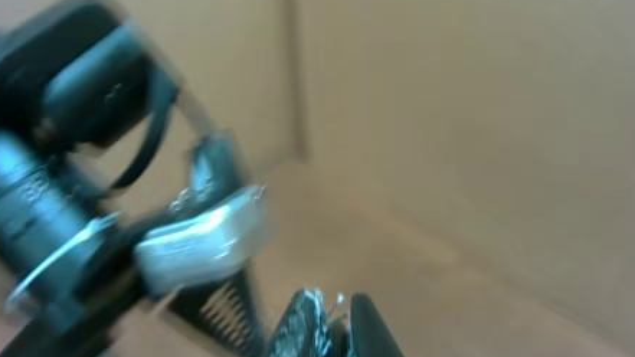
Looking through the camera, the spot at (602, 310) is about 65 centimetres away.
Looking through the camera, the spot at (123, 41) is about 23 centimetres away.
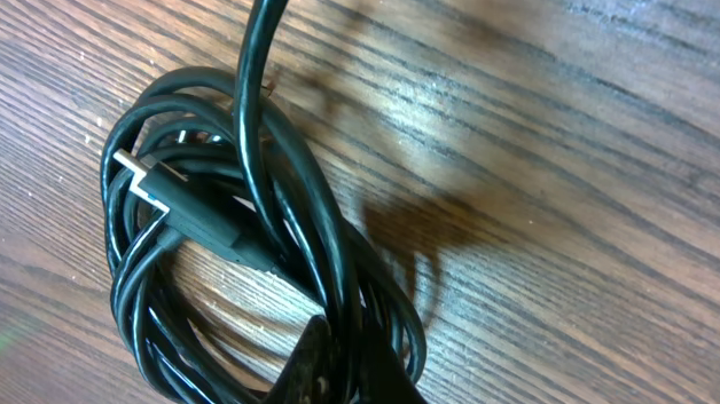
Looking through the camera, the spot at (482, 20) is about 9 centimetres away.
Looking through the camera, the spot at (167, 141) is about 12 centimetres away.
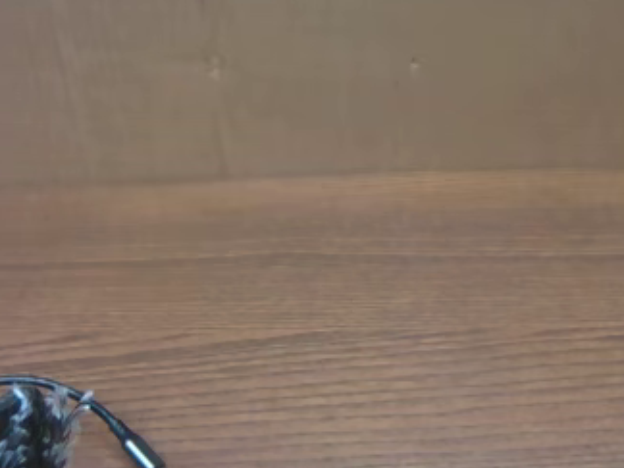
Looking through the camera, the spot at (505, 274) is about 45 centimetres away.
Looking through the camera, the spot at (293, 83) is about 60 centimetres away.
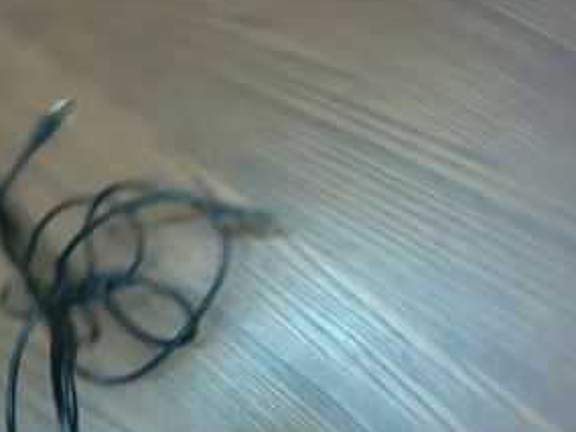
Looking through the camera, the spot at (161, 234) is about 47 centimetres away.
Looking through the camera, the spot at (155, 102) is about 49 centimetres away.
